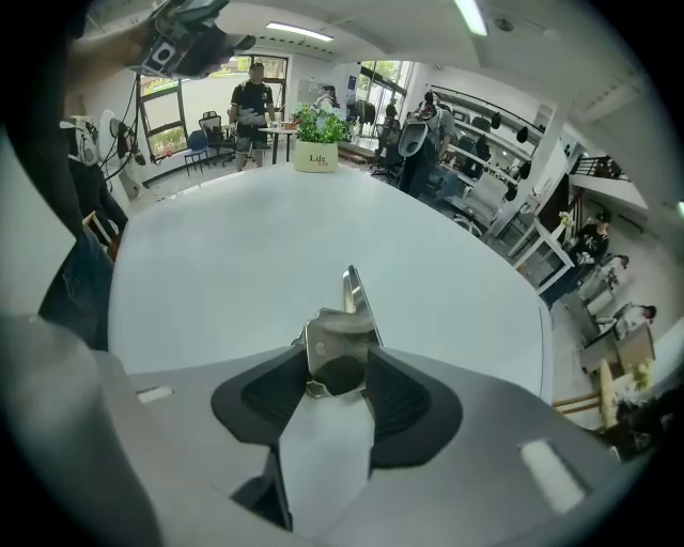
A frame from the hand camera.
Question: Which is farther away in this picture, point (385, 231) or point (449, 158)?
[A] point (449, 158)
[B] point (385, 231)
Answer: A

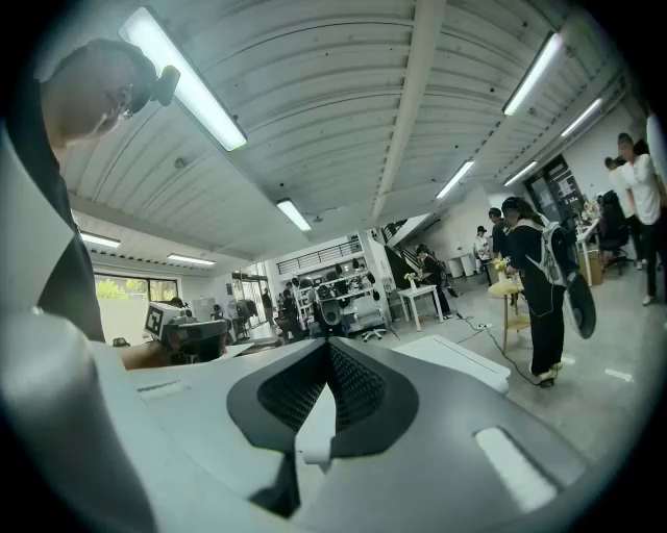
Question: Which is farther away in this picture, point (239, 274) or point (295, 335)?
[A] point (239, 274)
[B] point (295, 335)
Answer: A

